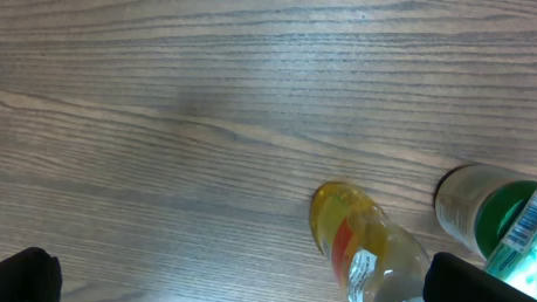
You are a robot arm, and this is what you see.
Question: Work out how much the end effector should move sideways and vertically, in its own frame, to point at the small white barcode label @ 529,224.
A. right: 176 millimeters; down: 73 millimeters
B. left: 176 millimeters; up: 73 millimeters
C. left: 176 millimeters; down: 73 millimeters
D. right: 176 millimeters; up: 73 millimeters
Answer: A

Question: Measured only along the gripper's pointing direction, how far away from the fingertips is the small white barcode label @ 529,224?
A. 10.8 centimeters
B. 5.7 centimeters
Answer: A

